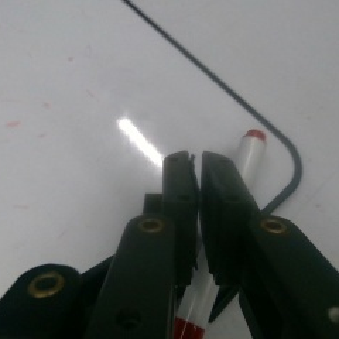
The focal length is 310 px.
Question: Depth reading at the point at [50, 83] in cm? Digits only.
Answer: 14.6

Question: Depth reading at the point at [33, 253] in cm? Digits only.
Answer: 11.0

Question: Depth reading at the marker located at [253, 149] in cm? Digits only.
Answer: 13.3

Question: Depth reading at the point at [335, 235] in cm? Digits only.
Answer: 12.8

